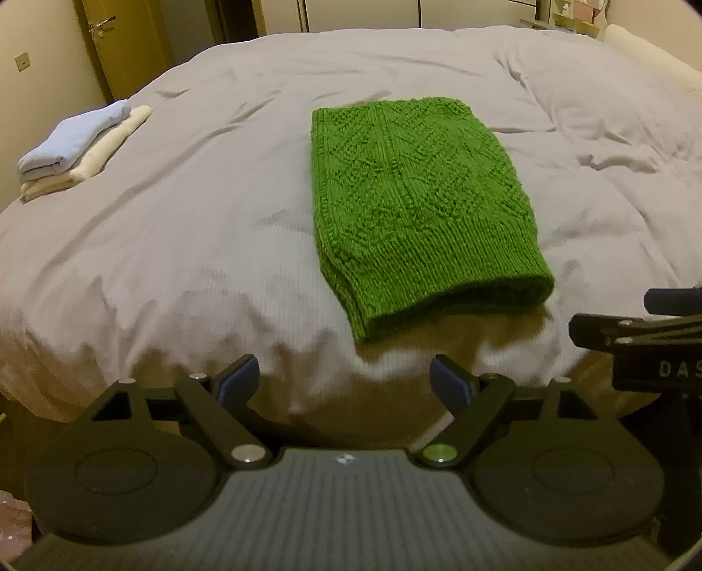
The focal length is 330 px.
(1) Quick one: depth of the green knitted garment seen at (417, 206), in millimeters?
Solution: Depth: 231 millimeters.
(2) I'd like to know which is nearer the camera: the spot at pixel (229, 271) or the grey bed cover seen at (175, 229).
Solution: Going with the spot at pixel (229, 271).
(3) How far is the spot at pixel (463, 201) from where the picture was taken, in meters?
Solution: Around 0.230 meters.
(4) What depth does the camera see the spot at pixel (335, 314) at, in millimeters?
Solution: The spot at pixel (335, 314) sits about 235 millimeters away.
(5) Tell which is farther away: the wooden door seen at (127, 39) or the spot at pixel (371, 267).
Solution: The wooden door seen at (127, 39) is the more distant one.
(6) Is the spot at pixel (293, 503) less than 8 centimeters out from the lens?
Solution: Yes
